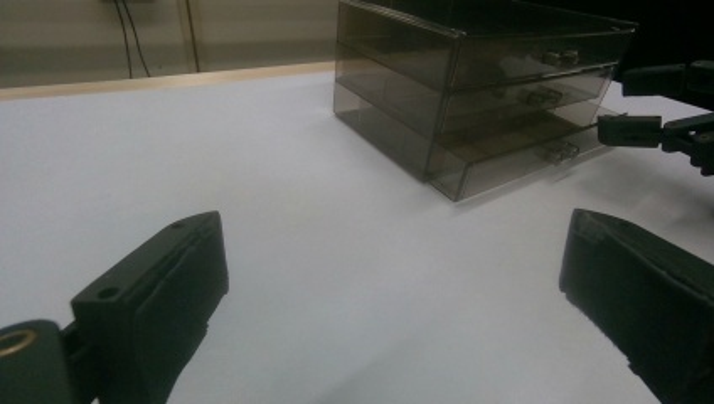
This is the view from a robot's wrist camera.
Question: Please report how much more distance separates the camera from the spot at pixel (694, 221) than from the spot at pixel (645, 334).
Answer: 0.197 m.

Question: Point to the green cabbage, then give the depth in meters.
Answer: I can't see the green cabbage here.

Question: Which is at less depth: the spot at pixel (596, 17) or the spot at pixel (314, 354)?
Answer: The spot at pixel (314, 354).

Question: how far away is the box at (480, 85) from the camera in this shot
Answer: 0.246 m.

